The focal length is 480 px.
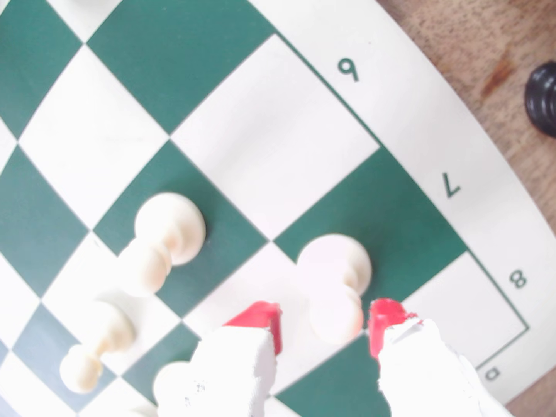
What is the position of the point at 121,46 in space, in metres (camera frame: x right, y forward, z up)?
(-0.041, 0.108, 0.041)

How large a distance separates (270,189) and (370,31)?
0.148 feet

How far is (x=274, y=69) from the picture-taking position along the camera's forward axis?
10.7 cm

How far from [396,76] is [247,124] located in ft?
0.120

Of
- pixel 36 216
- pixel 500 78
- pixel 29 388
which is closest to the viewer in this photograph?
pixel 500 78

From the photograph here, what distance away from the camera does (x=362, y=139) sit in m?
0.110

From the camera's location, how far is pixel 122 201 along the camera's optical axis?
121mm

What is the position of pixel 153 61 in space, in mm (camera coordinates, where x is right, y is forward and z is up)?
(-32, 109, 36)

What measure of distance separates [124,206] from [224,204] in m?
0.028

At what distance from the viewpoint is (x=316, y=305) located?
10.1 cm

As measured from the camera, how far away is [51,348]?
14.1 centimetres

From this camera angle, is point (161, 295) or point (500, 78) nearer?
point (500, 78)

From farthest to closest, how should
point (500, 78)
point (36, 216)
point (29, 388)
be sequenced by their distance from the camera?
1. point (29, 388)
2. point (36, 216)
3. point (500, 78)

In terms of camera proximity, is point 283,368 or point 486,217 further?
point 283,368

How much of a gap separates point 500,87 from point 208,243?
8.4cm

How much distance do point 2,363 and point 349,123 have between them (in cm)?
15.9

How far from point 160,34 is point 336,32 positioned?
0.043 metres

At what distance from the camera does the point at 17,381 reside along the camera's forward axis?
15.0cm

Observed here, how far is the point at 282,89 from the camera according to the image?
0.108 meters

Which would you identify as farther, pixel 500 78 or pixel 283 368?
pixel 283 368

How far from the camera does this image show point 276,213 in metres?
0.118

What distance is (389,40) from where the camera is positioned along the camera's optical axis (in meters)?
0.102

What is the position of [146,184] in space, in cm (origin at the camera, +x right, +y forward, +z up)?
(-3.4, 11.9, 0.6)
